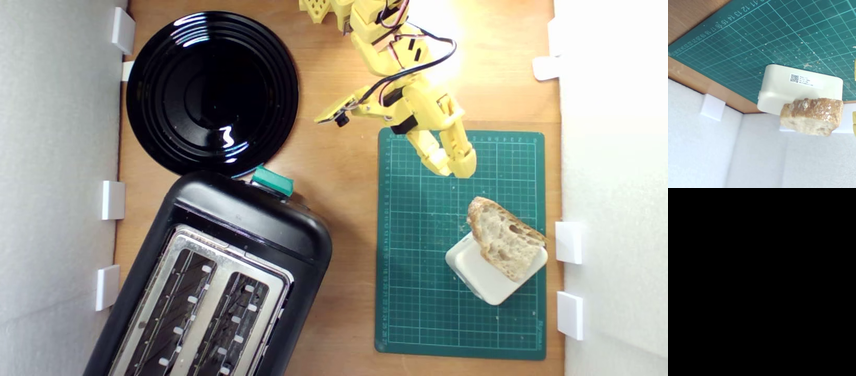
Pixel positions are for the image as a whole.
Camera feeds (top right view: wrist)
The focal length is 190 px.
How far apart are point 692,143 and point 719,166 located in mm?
127

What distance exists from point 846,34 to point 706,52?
243 mm

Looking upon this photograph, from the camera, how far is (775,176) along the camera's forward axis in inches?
20.94

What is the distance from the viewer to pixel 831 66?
1.095 feet

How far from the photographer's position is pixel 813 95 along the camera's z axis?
1.133 feet

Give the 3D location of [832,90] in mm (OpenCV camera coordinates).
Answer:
(123, -6, 351)

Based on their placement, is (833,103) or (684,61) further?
(684,61)

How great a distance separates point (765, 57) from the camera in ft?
1.13

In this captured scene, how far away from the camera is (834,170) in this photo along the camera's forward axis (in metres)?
0.44

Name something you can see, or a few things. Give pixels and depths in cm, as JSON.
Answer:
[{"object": "small printed label", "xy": [801, 79], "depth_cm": 35.2}]

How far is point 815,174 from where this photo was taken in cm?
46.5

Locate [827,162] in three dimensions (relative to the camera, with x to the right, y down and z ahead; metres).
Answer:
(0.152, 0.159, 0.458)

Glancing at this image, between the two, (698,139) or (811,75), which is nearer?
(811,75)

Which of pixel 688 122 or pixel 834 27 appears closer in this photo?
pixel 834 27

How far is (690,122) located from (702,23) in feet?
1.16

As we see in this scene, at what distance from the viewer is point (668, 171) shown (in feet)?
1.66

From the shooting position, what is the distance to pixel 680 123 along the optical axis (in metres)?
0.55
